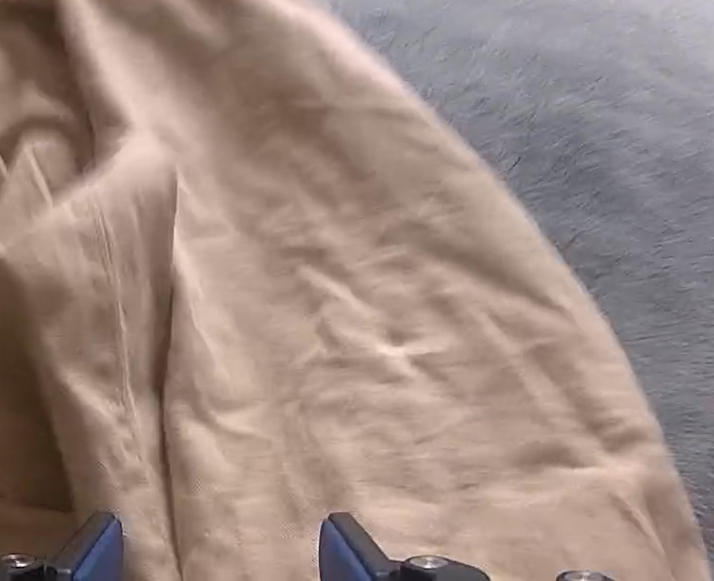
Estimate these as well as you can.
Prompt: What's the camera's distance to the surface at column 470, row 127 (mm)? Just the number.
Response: 353

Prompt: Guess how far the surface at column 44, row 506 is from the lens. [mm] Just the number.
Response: 166

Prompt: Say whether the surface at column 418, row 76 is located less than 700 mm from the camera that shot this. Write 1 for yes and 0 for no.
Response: 1

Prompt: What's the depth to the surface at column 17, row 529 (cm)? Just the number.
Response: 16

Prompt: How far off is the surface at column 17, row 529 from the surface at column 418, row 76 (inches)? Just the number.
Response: 12

